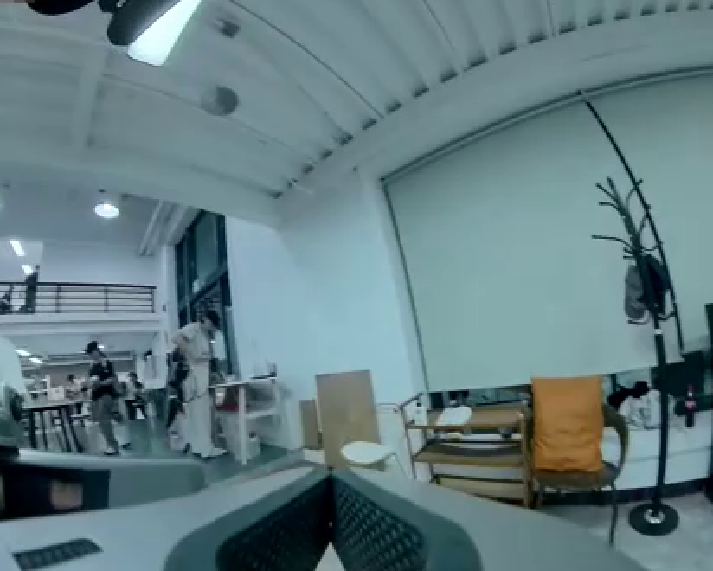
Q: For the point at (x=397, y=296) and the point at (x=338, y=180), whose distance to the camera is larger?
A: the point at (x=338, y=180)
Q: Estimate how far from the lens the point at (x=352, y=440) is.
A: 1.90 metres
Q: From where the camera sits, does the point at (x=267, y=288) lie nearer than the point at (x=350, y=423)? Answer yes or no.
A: no
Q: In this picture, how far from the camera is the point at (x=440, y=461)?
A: 1.26 metres
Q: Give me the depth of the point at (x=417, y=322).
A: 2.02 metres
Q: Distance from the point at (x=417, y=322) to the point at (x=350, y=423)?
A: 0.99 metres
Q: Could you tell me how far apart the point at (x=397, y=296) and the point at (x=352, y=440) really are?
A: 1.23 metres
